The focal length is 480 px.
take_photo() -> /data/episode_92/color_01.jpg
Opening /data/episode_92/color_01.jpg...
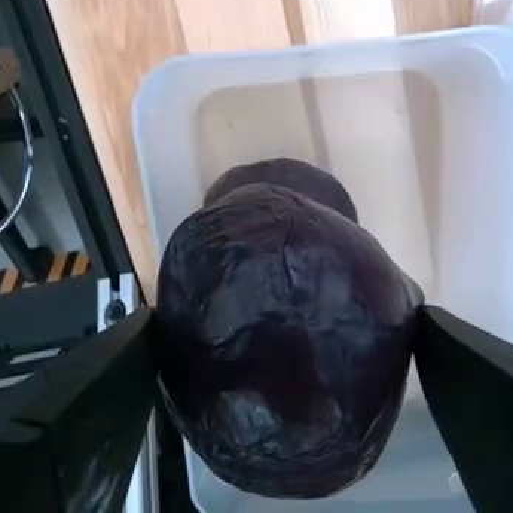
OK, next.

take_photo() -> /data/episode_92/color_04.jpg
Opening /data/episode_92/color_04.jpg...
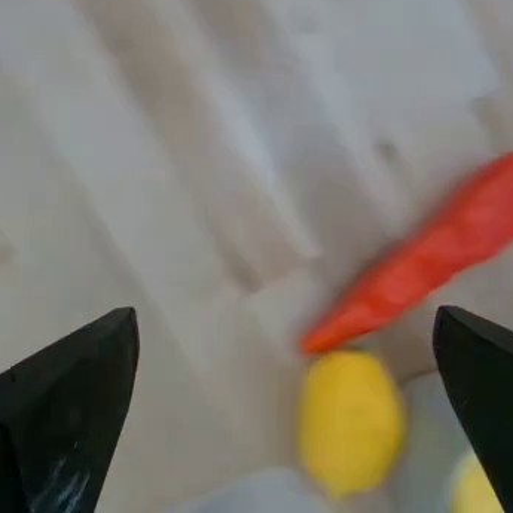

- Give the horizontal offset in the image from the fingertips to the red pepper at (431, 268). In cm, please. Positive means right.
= +7.9
